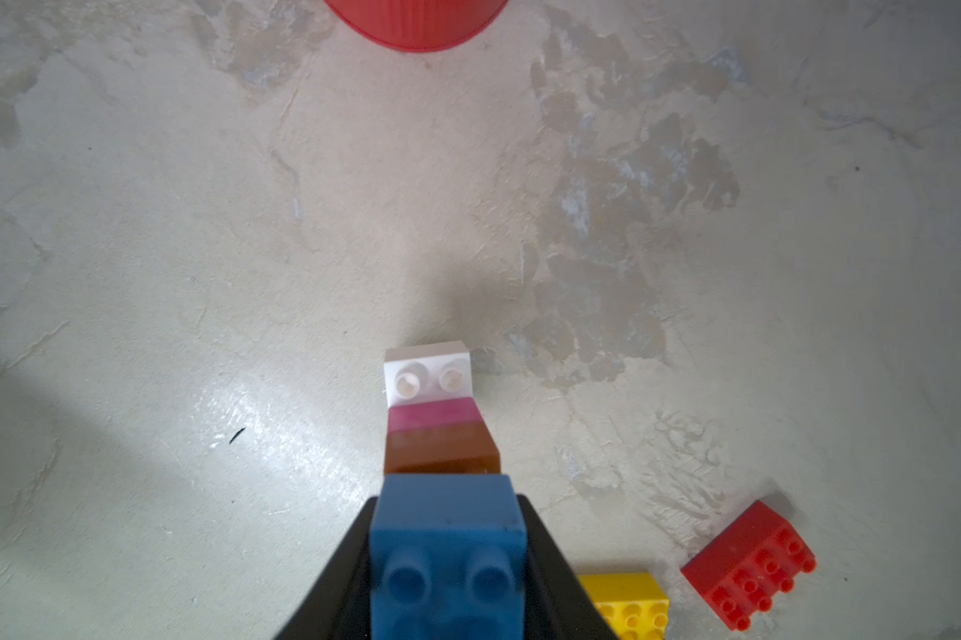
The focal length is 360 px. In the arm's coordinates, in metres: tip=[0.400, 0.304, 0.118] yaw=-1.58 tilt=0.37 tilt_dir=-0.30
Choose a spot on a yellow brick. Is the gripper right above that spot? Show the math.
Yellow brick: at (629, 598)
Going straight down, the gripper lands at: (449, 522)
Gap right in the picture ≈ 0.115 m
Gap up in the picture ≈ -0.110 m
Picture right, in the arm's axes = (cos(yaw), sin(yaw)) = (cos(-1.58), sin(-1.58)) = (-0.009, -1.000)
Picture up, in the arm's axes = (-sin(yaw), cos(yaw)) = (1.000, -0.009)
Move = gap right × picture right + gap up × picture up = 0.115 × (-0.009, -1.000) + (-0.110) × (1.000, -0.009) = (-0.111, -0.114) m
New position = tip + move = (0.400, 0.304) + (-0.111, -0.114) = (0.289, 0.190) m
Distance to move = √((-0.111)² + (-0.114)²) = 0.159 m
Lined up (within 0.02 m)? 0.159 ≥ 0.02, so no
